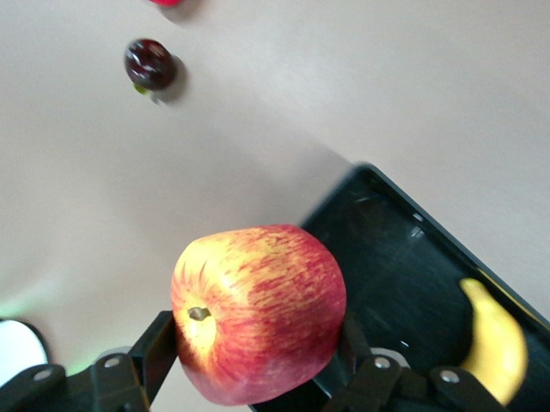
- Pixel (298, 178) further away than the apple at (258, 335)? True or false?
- True
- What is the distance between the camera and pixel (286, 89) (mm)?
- 386 mm
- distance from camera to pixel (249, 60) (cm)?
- 39.9 cm
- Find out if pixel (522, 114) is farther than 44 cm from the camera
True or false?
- False
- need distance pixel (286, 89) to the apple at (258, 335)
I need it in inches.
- 12.9 in
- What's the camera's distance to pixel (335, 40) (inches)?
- 14.3 in
